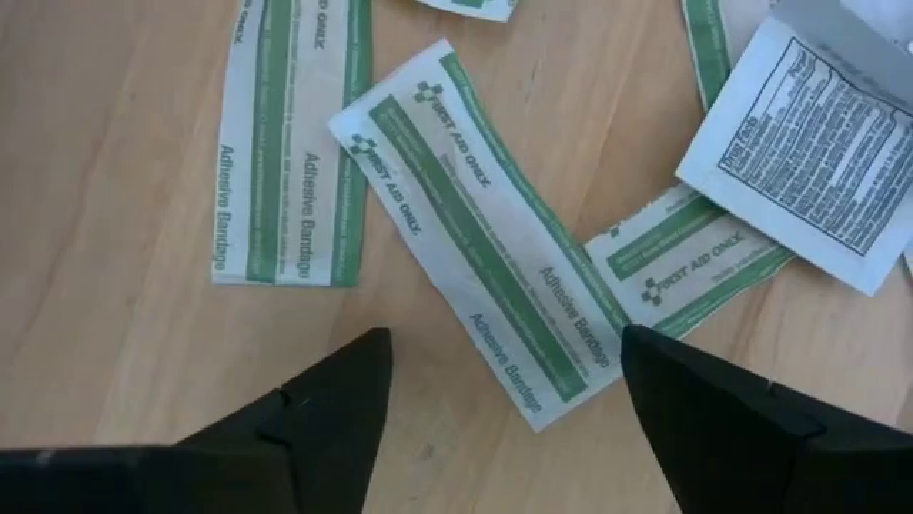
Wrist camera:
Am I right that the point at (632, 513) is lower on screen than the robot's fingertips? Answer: yes
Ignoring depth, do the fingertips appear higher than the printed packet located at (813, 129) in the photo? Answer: no
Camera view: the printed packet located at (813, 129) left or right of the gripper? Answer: right
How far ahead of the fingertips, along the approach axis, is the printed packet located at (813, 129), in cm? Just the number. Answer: 1.4
